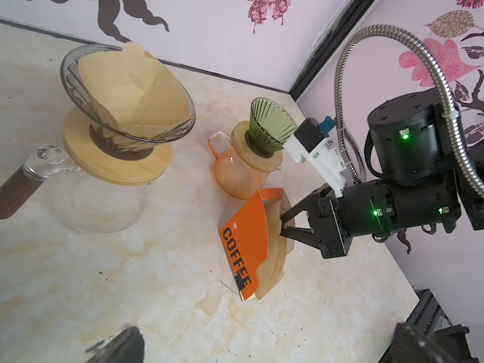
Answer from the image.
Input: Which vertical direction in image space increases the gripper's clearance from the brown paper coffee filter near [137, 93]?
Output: down
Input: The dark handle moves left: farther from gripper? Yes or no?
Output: yes
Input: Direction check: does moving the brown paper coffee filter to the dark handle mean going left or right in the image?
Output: left
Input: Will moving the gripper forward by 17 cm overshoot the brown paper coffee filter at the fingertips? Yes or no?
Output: no
